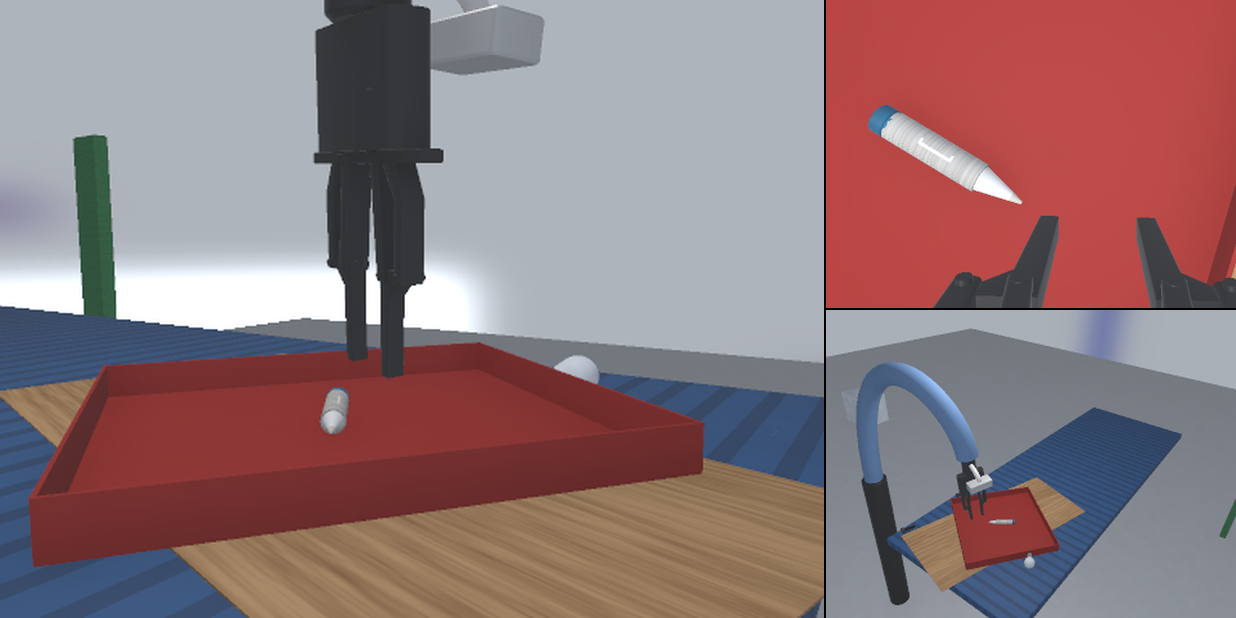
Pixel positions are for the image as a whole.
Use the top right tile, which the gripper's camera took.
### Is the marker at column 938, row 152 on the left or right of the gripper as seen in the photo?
I'd say left.

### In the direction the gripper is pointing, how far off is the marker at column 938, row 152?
It's 5cm.

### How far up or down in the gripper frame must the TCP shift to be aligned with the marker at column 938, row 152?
Should be 2cm up.

